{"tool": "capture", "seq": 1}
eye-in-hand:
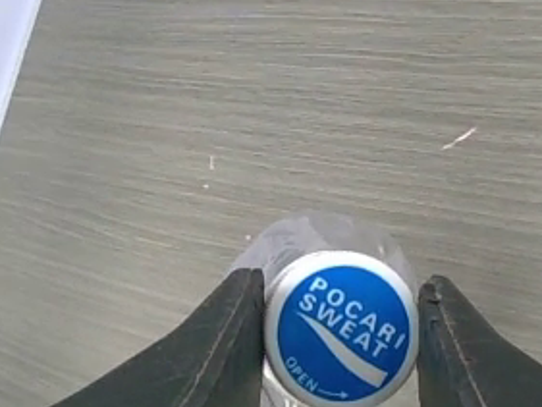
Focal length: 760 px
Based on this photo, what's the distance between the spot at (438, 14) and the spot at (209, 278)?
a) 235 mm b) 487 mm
a) 235 mm
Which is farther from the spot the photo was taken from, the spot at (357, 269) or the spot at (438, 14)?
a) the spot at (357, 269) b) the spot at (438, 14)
b) the spot at (438, 14)
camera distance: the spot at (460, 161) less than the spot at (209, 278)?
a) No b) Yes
b) Yes
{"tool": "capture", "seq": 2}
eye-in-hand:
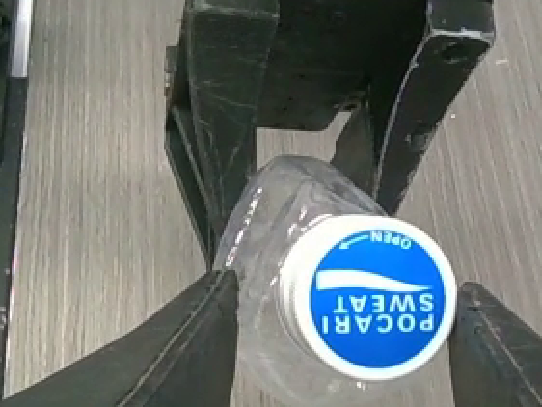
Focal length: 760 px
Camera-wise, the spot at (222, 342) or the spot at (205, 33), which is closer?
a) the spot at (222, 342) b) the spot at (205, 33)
a) the spot at (222, 342)
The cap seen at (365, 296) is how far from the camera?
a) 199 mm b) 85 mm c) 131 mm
c) 131 mm
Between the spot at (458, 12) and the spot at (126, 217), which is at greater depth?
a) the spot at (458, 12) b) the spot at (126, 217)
b) the spot at (126, 217)
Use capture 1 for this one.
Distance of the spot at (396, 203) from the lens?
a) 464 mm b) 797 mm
a) 464 mm
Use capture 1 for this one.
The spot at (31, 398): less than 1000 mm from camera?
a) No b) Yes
b) Yes
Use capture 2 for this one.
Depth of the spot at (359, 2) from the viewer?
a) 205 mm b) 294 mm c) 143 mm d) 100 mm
a) 205 mm
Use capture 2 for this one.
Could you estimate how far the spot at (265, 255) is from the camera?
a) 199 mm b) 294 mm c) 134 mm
a) 199 mm
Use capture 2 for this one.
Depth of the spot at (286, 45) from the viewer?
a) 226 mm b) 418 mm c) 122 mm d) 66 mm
a) 226 mm
